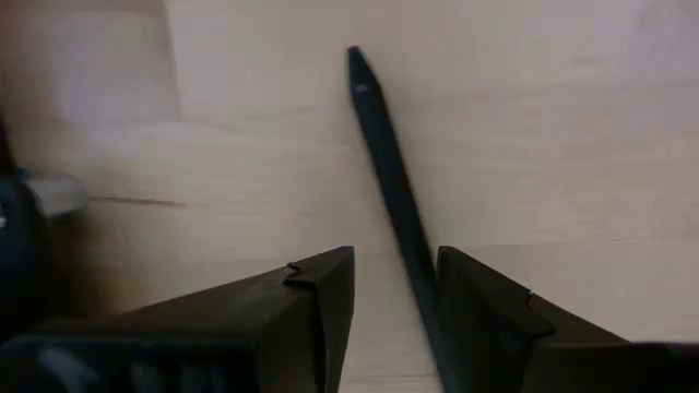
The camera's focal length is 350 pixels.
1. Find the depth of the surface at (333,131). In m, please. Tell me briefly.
Approximately 0.11 m.
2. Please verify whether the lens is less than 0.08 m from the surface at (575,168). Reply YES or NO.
NO
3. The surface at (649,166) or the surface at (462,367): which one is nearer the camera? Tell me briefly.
The surface at (462,367) is closer to the camera.
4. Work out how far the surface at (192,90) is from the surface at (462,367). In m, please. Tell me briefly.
It comes to 0.11 m.
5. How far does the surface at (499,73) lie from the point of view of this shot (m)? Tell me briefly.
Maybe 0.11 m.
